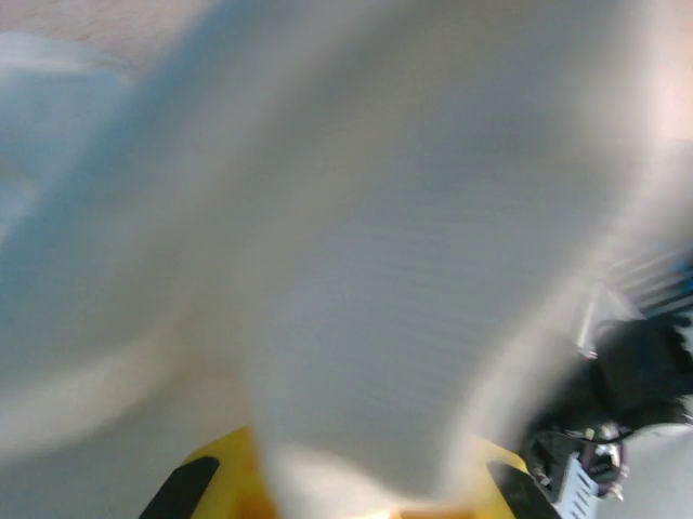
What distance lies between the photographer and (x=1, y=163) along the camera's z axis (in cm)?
26.6

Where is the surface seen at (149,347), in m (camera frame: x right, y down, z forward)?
(-0.111, 0.050, 0.238)

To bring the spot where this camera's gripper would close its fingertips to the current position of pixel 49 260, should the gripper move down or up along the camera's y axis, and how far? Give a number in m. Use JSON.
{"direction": "up", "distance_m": 0.034}

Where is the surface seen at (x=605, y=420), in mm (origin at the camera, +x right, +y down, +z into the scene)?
(233, 145, 374)

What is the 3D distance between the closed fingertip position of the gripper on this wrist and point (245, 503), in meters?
0.037

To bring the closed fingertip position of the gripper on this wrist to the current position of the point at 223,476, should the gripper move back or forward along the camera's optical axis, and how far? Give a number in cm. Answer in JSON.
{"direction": "back", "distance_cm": 3.3}

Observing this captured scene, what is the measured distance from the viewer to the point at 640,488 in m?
0.455

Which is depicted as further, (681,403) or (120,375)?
(681,403)

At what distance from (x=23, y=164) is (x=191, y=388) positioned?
0.605 feet

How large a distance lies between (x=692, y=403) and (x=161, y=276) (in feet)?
1.289

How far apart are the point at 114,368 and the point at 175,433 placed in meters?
0.051

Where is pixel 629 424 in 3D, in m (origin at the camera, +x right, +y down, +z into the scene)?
(0.238, 0.139, 0.350)

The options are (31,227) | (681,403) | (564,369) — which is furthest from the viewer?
(564,369)

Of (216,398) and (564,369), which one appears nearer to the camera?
(216,398)

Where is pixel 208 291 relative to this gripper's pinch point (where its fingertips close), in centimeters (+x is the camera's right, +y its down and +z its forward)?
(-7.8, -1.6, 14.1)

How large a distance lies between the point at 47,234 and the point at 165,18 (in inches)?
11.16

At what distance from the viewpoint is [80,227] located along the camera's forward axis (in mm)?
243

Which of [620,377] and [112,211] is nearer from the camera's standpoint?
[112,211]

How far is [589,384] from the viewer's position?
378mm

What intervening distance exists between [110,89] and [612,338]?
47.5cm

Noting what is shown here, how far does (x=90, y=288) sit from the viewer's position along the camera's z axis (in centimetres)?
23.2

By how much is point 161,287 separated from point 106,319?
3.3cm

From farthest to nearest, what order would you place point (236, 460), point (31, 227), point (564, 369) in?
point (564, 369) > point (31, 227) > point (236, 460)

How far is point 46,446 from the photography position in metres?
0.210

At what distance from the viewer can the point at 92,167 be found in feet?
0.908

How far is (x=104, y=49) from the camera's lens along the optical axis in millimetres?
356

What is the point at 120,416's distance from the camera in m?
0.229
